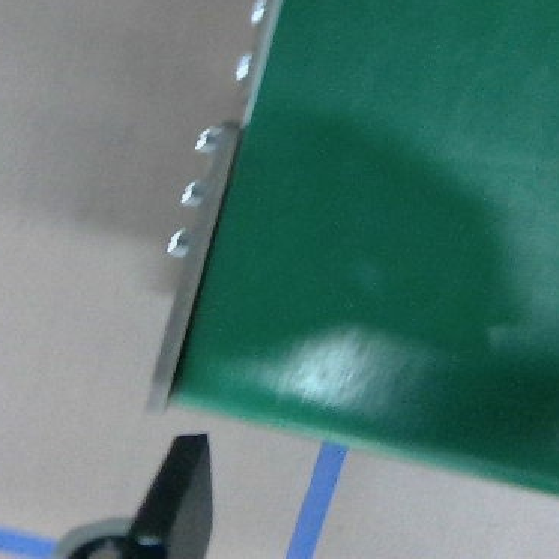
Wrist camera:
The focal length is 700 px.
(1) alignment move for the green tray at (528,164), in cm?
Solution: Approximately 3.5 centimetres to the right and 6.5 centimetres up.
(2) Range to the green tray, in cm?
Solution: 18.0 centimetres or so.
